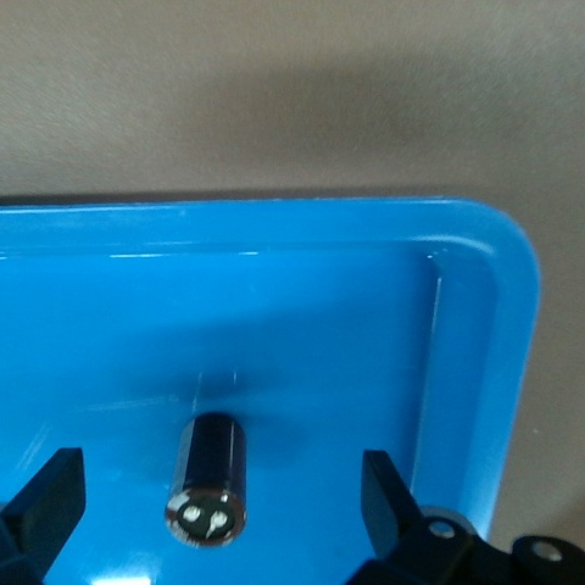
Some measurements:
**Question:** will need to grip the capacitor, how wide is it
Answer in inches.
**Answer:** approximately 1.1 inches

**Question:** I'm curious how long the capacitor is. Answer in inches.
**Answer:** approximately 2.1 inches

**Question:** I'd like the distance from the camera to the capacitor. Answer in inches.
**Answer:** approximately 6.9 inches

